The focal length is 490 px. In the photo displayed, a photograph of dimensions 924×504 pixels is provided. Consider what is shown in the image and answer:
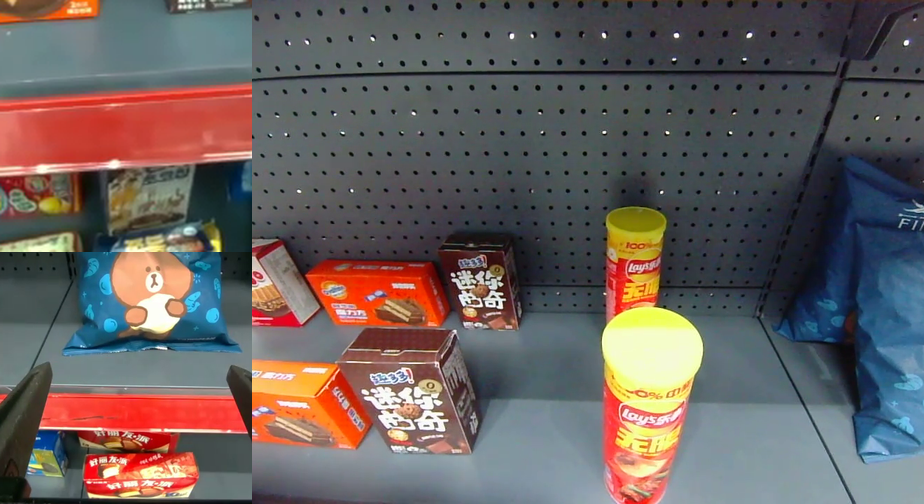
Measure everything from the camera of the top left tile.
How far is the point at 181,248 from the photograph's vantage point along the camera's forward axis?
0.458 metres

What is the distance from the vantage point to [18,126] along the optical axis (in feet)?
0.793

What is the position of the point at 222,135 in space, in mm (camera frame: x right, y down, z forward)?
(49, 4, 260)

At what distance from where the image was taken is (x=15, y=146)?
245mm

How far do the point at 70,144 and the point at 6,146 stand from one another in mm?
32

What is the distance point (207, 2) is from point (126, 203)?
32.9 centimetres

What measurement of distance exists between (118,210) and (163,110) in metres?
0.344

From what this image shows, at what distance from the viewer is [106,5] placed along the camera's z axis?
291 millimetres

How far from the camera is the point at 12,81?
0.243m

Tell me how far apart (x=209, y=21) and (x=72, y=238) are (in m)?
0.307

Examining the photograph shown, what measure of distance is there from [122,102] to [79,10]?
6.6 centimetres

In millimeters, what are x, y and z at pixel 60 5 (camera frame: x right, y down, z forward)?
(-37, -69, 272)

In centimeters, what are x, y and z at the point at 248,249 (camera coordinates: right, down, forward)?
(14.2, 14.5, 61.4)

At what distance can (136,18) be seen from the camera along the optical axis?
284 millimetres

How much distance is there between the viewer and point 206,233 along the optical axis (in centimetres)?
47.3

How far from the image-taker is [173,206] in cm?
60.0

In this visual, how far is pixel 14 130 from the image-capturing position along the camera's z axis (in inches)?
9.53

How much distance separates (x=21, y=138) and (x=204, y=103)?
9.3 centimetres
